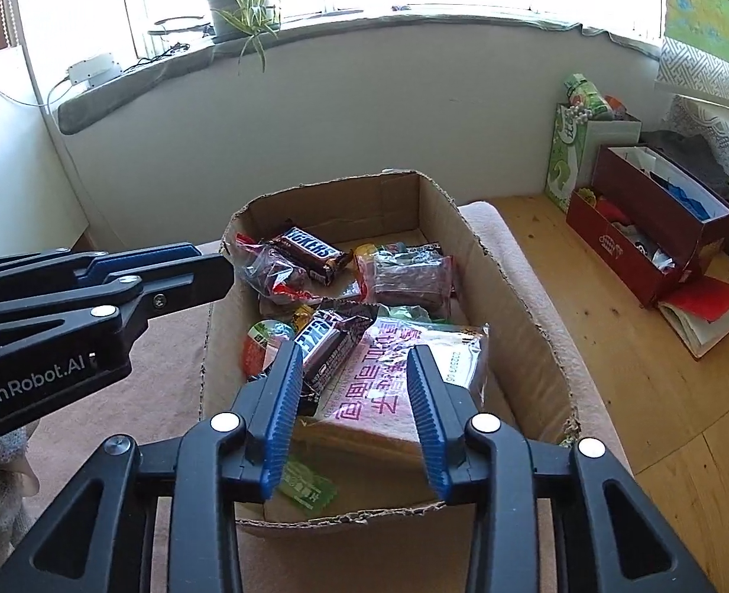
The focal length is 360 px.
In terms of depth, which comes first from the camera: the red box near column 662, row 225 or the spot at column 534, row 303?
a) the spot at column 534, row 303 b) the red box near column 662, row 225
a)
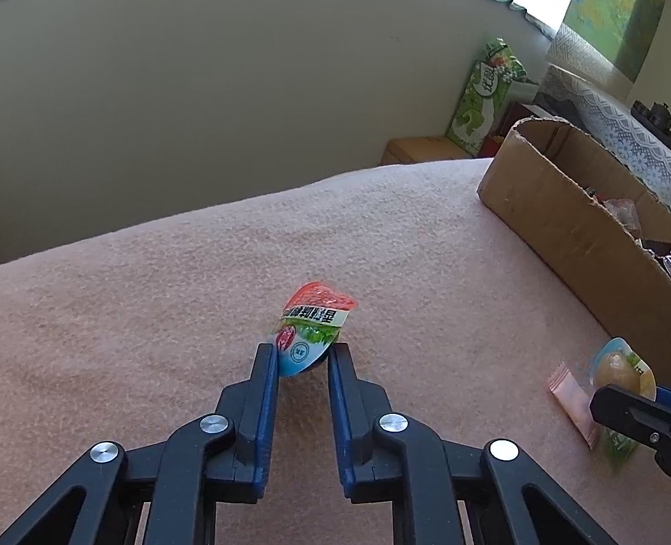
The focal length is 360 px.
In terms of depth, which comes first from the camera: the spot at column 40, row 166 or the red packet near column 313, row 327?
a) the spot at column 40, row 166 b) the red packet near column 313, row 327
b)
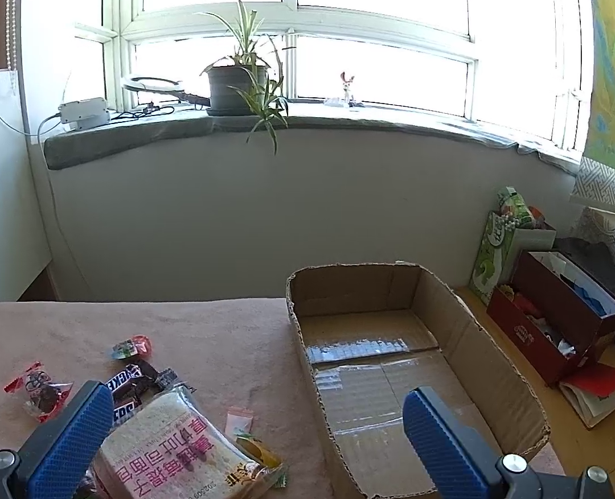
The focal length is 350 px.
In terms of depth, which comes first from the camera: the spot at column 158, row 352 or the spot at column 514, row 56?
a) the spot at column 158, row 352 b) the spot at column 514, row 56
a)
